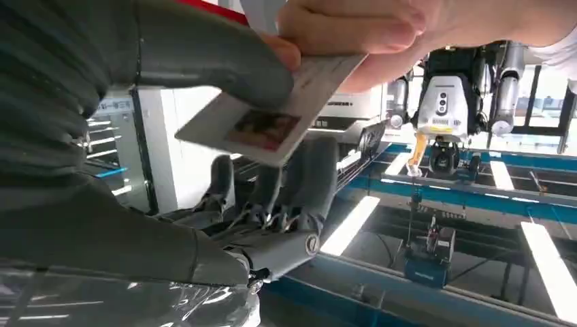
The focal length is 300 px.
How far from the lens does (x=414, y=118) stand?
193.7cm
